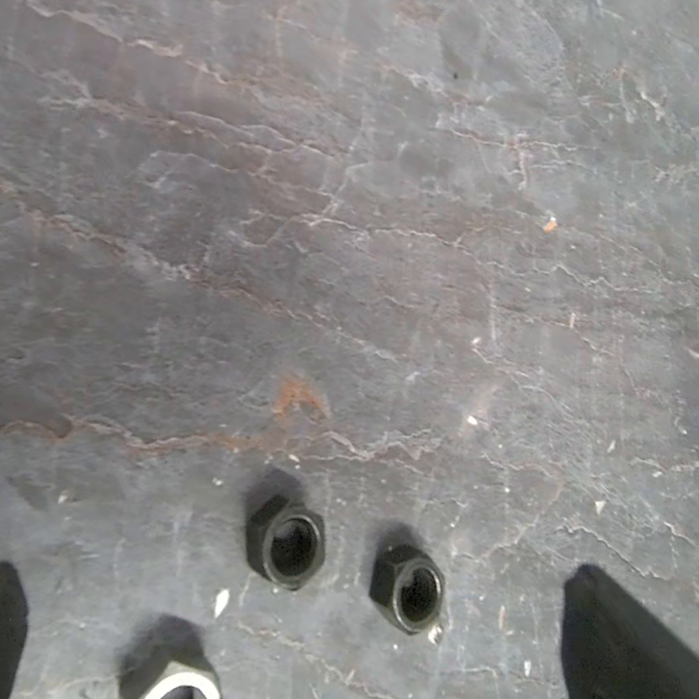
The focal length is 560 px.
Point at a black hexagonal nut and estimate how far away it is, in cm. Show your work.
Position in the image: (284, 528)
Edge pixels: (249, 521), (322, 563)
Apparent span = sqrt((322 - 249)^2 + (563 - 521)^2) = 84 px
Real span: about 2.5 cm
Depth = focal length * real span / apparent span = 560 * 2.5 / 84 = 16.7 cm
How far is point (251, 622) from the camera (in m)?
0.165
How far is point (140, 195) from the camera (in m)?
0.166
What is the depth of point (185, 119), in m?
0.175
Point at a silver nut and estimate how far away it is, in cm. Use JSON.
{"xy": [172, 692], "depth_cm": 15.0}
